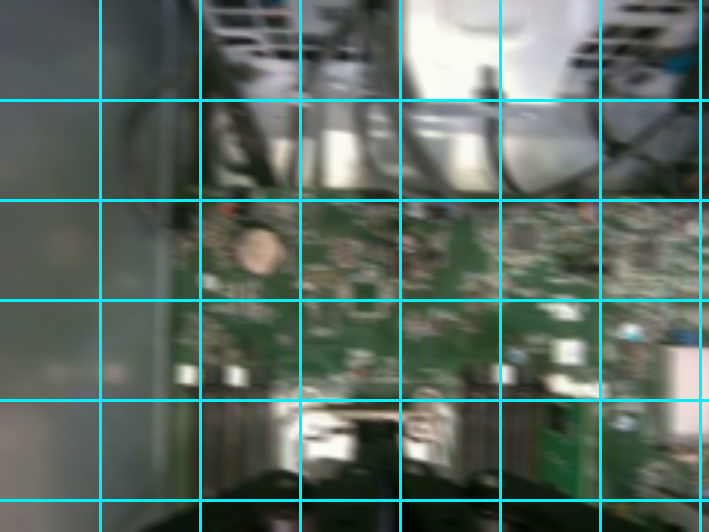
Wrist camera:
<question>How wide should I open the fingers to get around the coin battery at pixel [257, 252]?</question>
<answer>2.0 cm</answer>
